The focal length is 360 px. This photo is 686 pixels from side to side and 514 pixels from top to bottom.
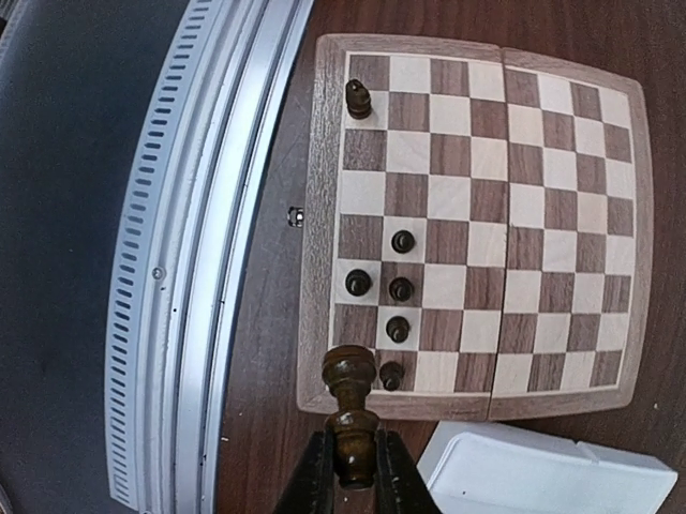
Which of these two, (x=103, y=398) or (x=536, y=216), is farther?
(x=103, y=398)

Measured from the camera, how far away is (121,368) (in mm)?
283

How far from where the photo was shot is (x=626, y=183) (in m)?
0.231

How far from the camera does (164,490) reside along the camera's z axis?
0.932 ft

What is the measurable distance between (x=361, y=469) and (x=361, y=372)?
0.098 feet

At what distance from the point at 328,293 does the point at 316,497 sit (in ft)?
0.616

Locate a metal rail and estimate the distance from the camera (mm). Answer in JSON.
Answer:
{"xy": [205, 269], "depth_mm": 278}

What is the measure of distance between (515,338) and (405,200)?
0.126 meters

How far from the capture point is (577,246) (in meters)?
0.234

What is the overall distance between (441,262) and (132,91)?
0.315 metres

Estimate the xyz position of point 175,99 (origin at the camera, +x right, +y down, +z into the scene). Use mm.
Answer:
(-153, -137, 276)

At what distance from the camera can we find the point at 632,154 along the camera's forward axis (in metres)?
0.230

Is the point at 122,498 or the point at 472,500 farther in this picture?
the point at 122,498

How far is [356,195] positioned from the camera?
24.6cm

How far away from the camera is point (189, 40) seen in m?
0.275

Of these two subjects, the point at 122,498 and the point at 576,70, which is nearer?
the point at 576,70

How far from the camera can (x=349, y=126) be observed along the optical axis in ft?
0.806

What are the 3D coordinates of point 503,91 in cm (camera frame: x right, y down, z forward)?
(11.5, -12.1, 23.6)
